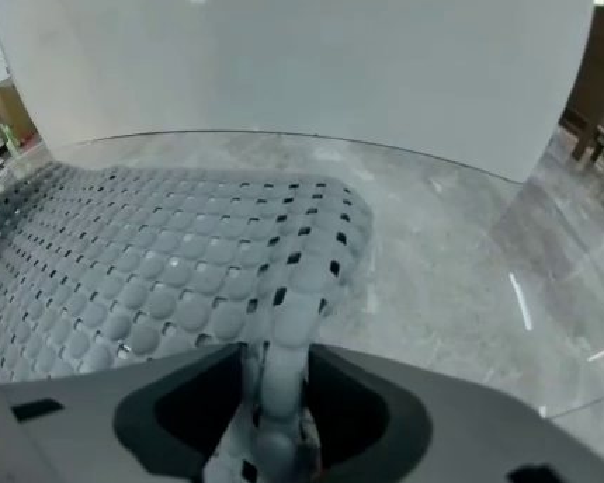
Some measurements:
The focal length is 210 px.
I want to know how far the spot at pixel (165, 90) is from the camera. I need it in cm. A rough figure will do. Number only. -> 29
How far is the spot at pixel (165, 90) from the spot at pixel (204, 58)? I need it in cm. A rough figure will do. Number only. -> 11
Distance of the spot at pixel (375, 194) relative to the spot at pixel (253, 80)? I need it in cm. A rough figure will do. Number only. -> 25
Find the distance between the spot at pixel (253, 80) and the camera. I need it in cm. A rough figure will do. Number only. -> 27
How far from the camera would you say the spot at pixel (204, 58) is? I need it in cm. A rough figure will do. Number only. -> 25
Quick one: depth of the spot at pixel (375, 194)? I need it in cm. A rough figure will do. Number only. -> 23
Report the point-to-point distance between the spot at pixel (236, 128) and the spot at pixel (438, 145). I need it in cm. A rough figure will do. Number only. -> 33
Where along the depth axis is the spot at pixel (219, 48), counting from the camera? I need it in cm. A rough figure will do. Number only. -> 24
